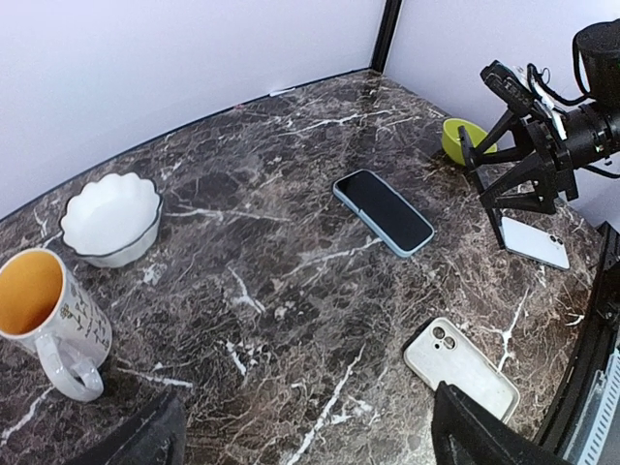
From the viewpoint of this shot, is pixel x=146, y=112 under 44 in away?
Yes.
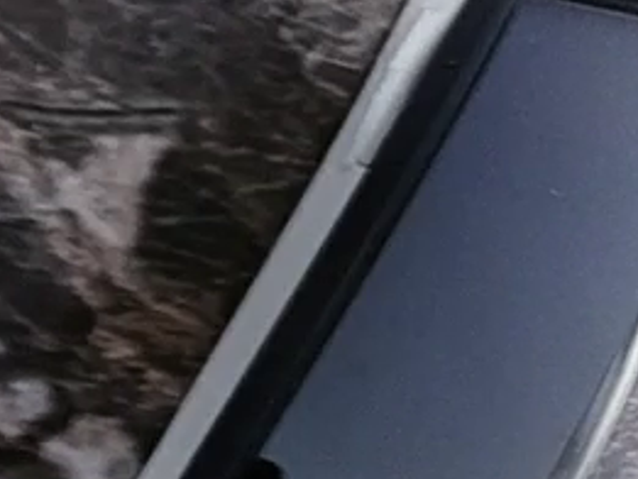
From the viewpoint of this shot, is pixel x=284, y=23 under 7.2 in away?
Yes.
